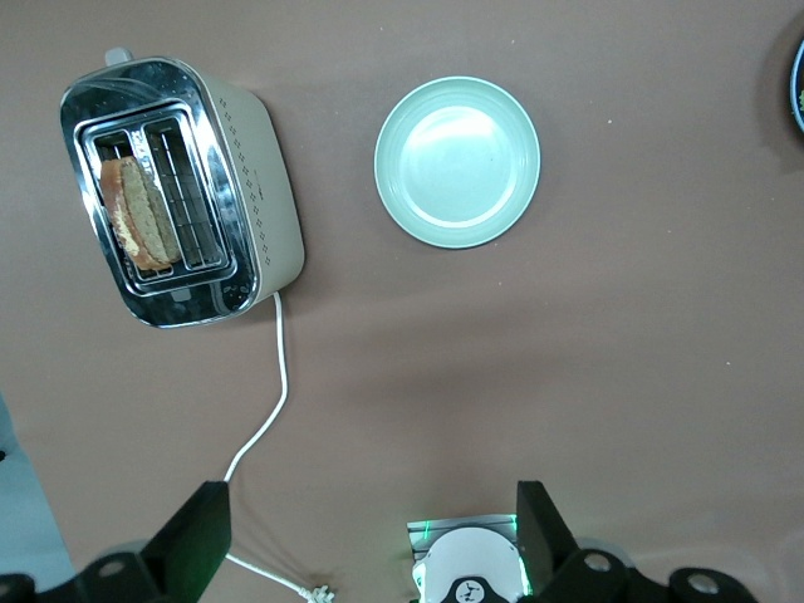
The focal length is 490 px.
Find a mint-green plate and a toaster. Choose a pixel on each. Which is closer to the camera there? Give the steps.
Mint-green plate: pixel (457, 160), depth: about 59.6 cm
Toaster: pixel (177, 189), depth: about 47.0 cm
Compare the depths: 47.0 < 59.6
Closer to the camera: toaster
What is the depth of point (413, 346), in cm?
67.0
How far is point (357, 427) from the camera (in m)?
0.710
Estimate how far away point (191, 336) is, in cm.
69.3
